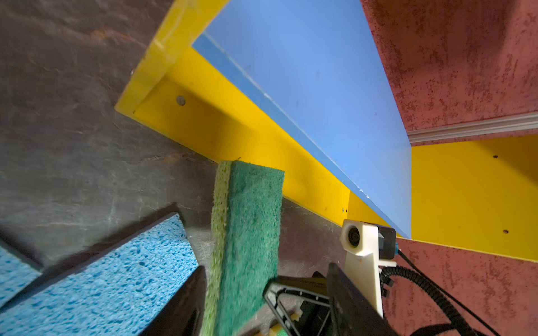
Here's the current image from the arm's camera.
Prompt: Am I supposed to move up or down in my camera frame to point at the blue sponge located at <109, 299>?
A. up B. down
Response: B. down

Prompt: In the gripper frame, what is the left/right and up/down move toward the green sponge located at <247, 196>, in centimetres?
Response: left 1.3 centimeters and up 0.5 centimeters

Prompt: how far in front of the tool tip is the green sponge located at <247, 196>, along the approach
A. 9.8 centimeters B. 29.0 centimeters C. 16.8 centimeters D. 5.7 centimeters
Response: D. 5.7 centimeters

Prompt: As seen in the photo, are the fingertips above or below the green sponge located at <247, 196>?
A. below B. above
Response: A. below

